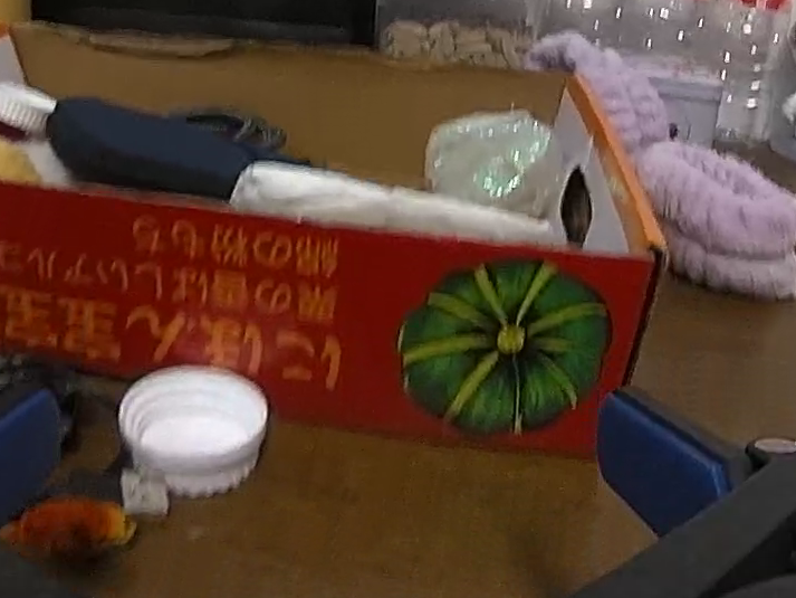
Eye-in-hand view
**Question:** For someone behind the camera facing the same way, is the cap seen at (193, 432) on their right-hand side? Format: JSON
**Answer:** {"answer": "no"}

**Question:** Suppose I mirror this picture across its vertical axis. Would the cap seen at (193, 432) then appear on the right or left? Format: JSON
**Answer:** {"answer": "right"}

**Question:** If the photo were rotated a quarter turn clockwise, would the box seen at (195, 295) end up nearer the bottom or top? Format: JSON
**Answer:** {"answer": "top"}

